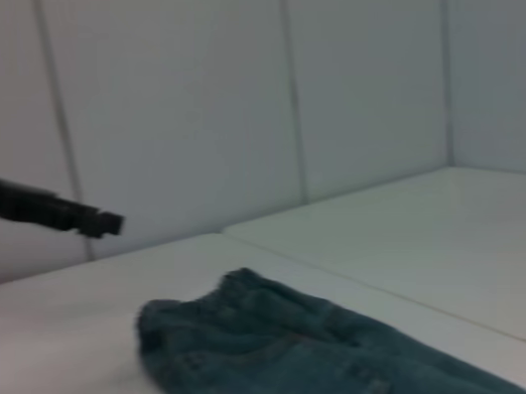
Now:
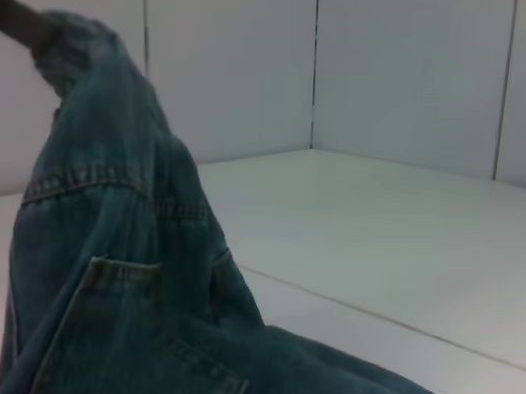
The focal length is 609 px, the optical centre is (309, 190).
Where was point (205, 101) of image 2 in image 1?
[345, 136]
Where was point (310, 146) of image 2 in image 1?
[447, 163]
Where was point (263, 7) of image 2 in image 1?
[391, 45]
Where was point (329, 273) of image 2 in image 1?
[458, 294]
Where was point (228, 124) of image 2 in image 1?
[368, 153]
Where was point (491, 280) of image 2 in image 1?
out of view
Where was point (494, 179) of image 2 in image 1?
out of view
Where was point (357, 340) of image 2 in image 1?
[478, 354]
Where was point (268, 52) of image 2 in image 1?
[399, 84]
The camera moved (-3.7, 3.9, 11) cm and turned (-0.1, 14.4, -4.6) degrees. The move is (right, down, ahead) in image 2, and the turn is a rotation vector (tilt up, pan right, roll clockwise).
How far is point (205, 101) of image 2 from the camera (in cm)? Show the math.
Same point in image 1: (345, 136)
Lens distortion: small
With the camera's turn undone = (345, 136) rotated by (0.1, -14.4, 4.6) degrees = (195, 131)
Parallax in y = 131 − 101 = 30 px
Pixels from centre = 131 − 190 = -59 px
Depth = (focal length × move down − pixels from centre × move ahead) ÷ parallax = (609 × 3.9 − (-59) × 11) ÷ 30 = (2375.1 − (-649)) ÷ 30 = 3024.1 ÷ 30 = 100.8 cm
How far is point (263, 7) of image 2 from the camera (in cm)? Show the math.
Same point in image 1: (391, 45)
Lens distortion: small
With the camera's turn undone = (391, 45) rotated by (0.1, -14.4, 4.6) degrees = (249, 45)
Parallax in y = 45 − 7 = 38 px
Pixels from centre = 45 − 190 = -145 px
Depth = (focal length × move down − pixels from centre × move ahead) ÷ parallax = (609 × 3.9 − (-145) × 11) ÷ 38 = (2375.1 − (-1595)) ÷ 38 = 3970.1 ÷ 38 = 104.5 cm
